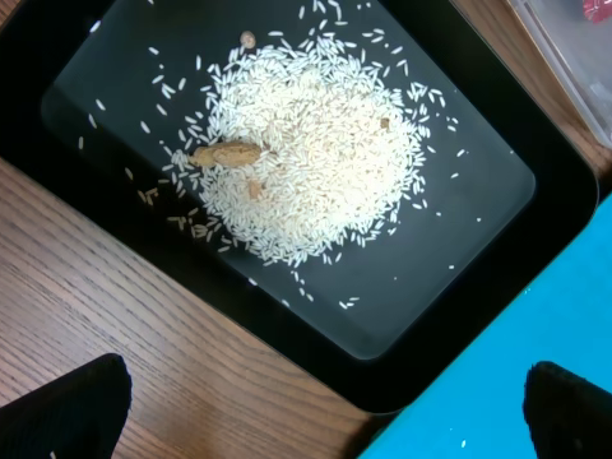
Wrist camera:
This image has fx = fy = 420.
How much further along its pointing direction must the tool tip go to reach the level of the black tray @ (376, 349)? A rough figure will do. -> 14 cm
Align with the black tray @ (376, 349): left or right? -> right
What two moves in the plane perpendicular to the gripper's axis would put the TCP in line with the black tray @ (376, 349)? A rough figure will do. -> right: 3 cm, down: 12 cm
